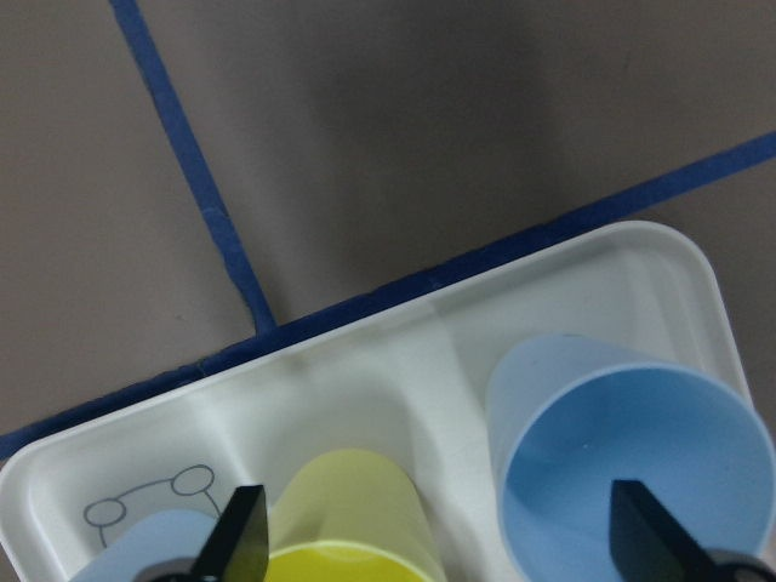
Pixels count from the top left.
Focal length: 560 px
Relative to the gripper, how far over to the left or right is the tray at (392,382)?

Best guess: 1.3 centimeters left.

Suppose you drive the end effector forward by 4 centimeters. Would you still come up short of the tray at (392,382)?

yes

